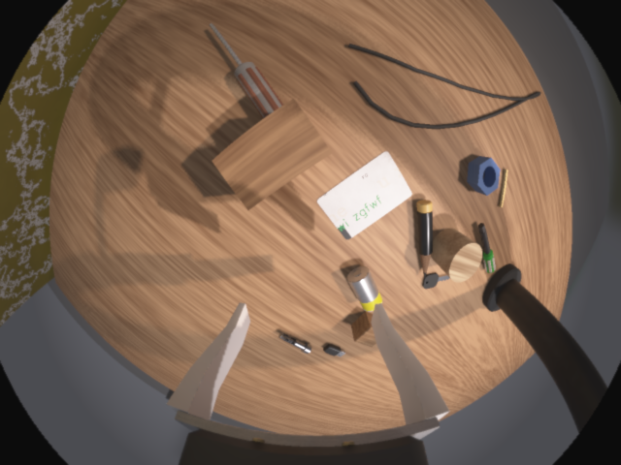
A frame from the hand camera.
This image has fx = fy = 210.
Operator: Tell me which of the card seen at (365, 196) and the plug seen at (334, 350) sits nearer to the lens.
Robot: the card
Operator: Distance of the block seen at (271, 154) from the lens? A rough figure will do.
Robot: about 12 centimetres
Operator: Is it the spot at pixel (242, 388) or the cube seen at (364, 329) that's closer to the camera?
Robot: the cube seen at (364, 329)
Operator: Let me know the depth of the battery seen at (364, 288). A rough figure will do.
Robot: about 21 centimetres
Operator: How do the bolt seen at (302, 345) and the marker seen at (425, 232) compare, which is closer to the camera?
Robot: the marker
